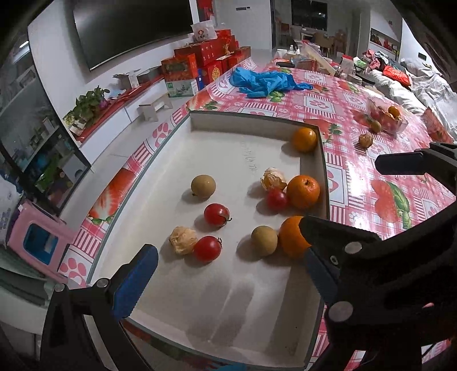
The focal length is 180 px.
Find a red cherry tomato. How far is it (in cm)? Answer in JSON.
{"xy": [208, 247], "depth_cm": 15.0}
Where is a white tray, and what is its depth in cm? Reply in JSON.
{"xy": [245, 308], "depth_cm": 13.4}
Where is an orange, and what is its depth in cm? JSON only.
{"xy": [303, 189], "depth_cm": 16.7}
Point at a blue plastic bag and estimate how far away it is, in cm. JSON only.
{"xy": [256, 84], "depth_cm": 37.3}
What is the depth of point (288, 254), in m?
0.14
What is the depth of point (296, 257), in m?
0.14
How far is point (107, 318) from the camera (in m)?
0.04
